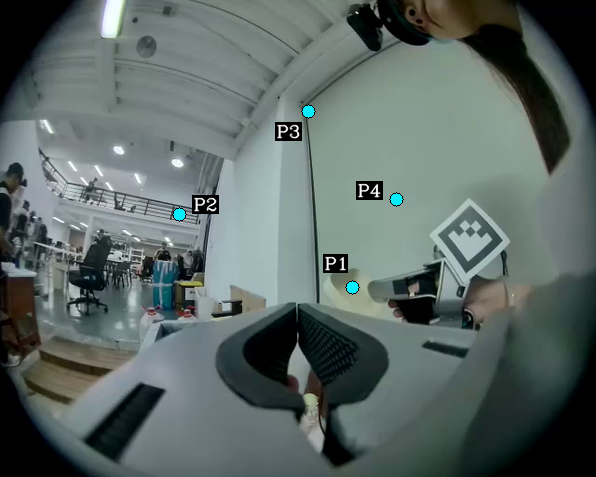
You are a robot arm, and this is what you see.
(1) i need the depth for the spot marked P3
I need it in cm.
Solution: The spot marked P3 has a depth from the camera of 103.3 centimetres.
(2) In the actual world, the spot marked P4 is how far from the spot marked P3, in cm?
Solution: The 3D distance between the spot marked P4 and the spot marked P3 comes to 116.2 centimetres.
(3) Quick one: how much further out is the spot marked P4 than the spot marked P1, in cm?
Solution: The depth of the spot marked P4 exceeds that of the spot marked P1 by 26.2 centimetres.
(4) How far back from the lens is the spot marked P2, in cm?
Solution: The estimated depth of the spot marked P2 from the camera is 502.1 centimetres.
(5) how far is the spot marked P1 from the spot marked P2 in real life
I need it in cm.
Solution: The distance from the spot marked P2 to the spot marked P1 is 716.4 centimetres.
